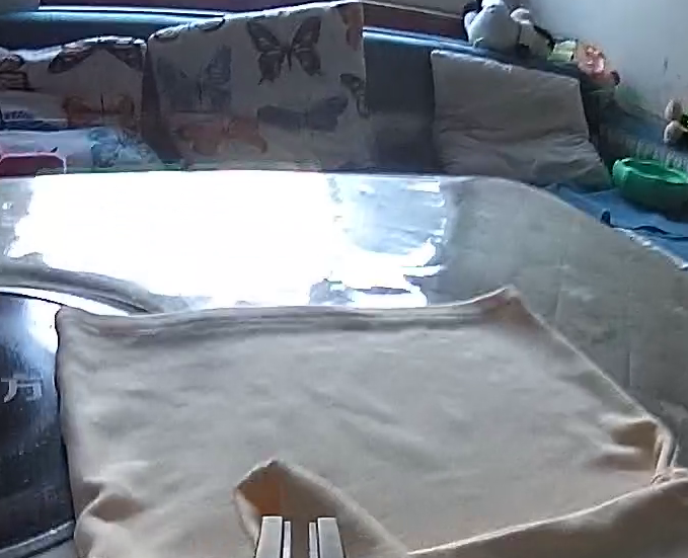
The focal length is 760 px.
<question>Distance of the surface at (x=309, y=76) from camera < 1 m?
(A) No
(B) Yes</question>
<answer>A</answer>
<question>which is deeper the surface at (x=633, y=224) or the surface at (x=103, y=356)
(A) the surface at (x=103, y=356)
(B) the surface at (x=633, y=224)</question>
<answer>B</answer>
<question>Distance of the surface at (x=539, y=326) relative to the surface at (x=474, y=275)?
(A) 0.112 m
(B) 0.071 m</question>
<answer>A</answer>
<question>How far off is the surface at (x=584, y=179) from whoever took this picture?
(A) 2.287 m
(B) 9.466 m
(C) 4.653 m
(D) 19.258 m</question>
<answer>A</answer>
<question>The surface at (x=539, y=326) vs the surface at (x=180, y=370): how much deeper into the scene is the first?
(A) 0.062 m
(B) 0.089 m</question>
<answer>B</answer>
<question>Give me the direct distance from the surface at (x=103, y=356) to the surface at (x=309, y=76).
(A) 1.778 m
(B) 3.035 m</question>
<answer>A</answer>
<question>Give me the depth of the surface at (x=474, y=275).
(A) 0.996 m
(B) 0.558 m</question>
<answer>B</answer>
